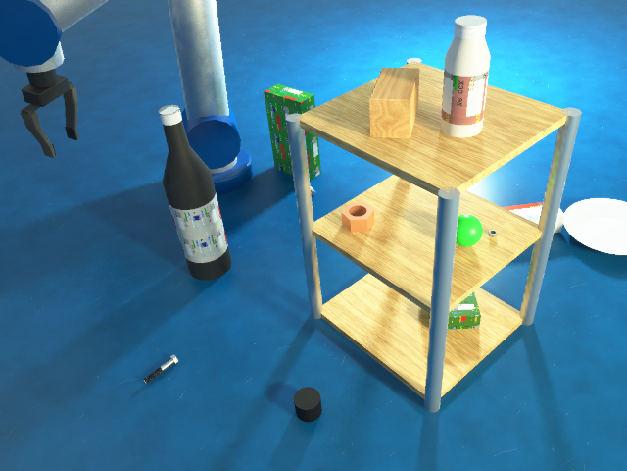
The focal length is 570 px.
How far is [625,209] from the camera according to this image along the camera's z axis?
100.8 centimetres

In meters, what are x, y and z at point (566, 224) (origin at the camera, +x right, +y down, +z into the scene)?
(0.436, -0.019, 0.984)

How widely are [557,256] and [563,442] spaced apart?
13.72 inches

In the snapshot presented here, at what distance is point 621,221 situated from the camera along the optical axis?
3.285ft

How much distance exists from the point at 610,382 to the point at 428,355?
0.272 m

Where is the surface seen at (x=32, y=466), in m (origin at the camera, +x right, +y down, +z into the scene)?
(-0.360, 0.296, 0.732)

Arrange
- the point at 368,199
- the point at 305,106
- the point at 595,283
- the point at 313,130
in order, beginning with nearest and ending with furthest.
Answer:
the point at 313,130 → the point at 368,199 → the point at 595,283 → the point at 305,106

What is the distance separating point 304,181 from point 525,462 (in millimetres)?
433

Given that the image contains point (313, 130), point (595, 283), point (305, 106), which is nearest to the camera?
point (313, 130)

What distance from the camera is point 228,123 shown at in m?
1.101

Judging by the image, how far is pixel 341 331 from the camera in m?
0.857

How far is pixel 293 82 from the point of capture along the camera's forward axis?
1.570m

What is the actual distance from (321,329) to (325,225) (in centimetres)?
17.9

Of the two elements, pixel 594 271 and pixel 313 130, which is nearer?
pixel 313 130

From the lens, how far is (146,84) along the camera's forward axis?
5.392 ft

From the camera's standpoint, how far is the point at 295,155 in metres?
0.704

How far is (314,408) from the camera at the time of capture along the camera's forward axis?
2.409 ft

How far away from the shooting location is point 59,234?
111.7 centimetres

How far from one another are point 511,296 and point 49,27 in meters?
0.842

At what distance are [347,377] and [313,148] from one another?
52.0cm

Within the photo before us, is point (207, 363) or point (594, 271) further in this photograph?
point (594, 271)

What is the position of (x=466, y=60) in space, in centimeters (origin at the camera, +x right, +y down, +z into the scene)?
(15.1, -17.2, 56.2)

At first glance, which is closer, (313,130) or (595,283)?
(313,130)
